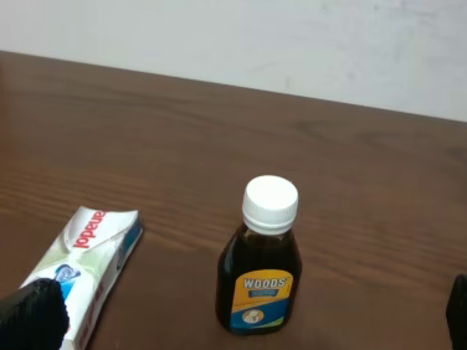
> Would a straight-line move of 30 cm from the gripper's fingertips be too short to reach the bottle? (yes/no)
No.
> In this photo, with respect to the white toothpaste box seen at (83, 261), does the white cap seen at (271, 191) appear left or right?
right
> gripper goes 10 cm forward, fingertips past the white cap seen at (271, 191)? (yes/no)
No.
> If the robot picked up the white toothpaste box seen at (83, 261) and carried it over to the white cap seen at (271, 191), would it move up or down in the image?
up
